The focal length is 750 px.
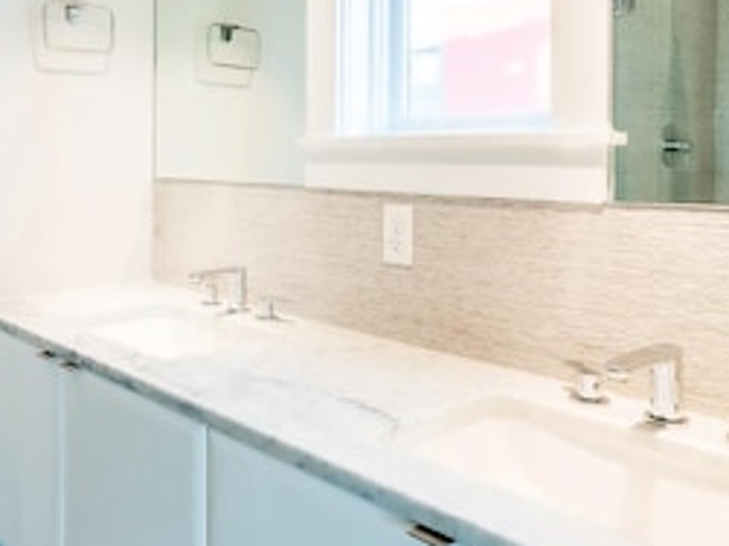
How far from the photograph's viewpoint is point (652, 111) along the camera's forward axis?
1376 mm

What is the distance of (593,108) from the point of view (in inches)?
54.2

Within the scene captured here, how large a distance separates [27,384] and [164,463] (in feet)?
1.67

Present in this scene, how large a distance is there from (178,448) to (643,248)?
2.68ft

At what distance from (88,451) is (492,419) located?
0.74m

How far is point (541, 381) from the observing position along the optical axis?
1.45 metres

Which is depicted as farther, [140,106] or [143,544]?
[140,106]

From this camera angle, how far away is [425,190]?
5.23ft

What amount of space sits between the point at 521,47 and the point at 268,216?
0.71 meters

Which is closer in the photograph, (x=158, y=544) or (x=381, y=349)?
(x=158, y=544)

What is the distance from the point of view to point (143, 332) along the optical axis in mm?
1766

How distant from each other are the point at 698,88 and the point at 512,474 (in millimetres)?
683

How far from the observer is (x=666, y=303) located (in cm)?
134

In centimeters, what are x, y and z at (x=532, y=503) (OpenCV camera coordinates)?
(17, 25, 97)

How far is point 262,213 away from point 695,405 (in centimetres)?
98

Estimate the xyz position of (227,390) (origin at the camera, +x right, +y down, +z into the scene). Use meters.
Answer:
(-0.24, 0.19, 1.26)

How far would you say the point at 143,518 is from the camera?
1323mm

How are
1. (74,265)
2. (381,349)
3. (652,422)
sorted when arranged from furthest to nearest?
(74,265) > (381,349) > (652,422)

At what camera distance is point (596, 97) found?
1.37 m

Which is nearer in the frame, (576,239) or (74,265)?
(576,239)

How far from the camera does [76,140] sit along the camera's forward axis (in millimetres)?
1923

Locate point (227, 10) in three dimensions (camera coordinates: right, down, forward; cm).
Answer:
(-38, -73, 197)

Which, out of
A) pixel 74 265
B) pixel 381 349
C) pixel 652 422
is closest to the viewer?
pixel 652 422
